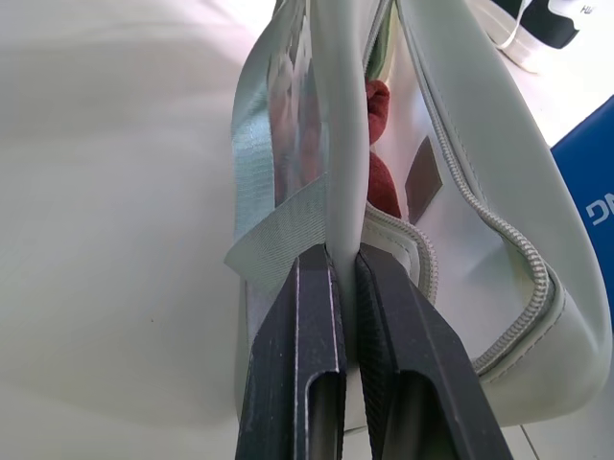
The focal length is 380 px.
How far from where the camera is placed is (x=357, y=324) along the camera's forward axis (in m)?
0.08

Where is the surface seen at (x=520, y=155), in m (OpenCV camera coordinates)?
(0.062, -0.021, 0.108)

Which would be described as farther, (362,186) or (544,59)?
(544,59)

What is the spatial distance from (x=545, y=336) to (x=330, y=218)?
5.1 centimetres

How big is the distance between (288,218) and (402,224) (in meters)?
0.04

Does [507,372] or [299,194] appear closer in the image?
[507,372]

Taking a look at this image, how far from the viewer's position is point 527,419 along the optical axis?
85mm

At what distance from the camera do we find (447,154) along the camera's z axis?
11.3 centimetres

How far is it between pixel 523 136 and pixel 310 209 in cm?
6.6

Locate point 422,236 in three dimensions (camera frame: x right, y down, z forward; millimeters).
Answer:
(29, 2, 94)

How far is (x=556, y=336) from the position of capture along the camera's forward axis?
76 mm

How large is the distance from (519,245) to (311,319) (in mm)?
54

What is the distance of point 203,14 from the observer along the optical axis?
0.35 m

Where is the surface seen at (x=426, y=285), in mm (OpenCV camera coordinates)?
(29, 13, 90)

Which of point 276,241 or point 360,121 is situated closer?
point 360,121

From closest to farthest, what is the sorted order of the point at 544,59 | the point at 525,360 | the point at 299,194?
the point at 525,360 < the point at 299,194 < the point at 544,59

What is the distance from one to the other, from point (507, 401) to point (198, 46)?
1.122 feet

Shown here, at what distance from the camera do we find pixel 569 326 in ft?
0.25

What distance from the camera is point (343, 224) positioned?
8.6 cm

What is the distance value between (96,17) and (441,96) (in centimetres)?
30.3

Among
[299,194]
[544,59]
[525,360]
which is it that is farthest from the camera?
[544,59]

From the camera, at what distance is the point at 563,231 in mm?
96

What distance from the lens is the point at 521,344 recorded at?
77 mm
